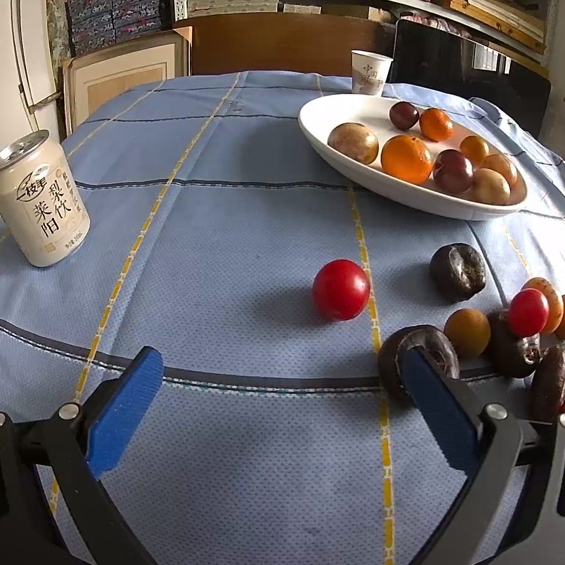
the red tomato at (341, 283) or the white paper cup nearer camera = red tomato
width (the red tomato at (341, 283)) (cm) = 3
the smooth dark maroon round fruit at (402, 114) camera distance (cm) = 32
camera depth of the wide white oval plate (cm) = 30
